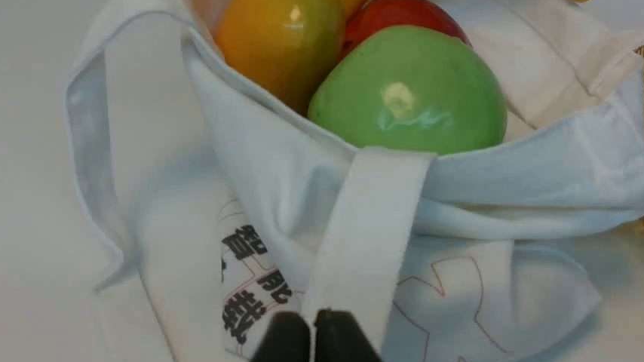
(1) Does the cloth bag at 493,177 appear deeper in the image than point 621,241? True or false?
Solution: False
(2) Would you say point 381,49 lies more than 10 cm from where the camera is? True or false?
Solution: True
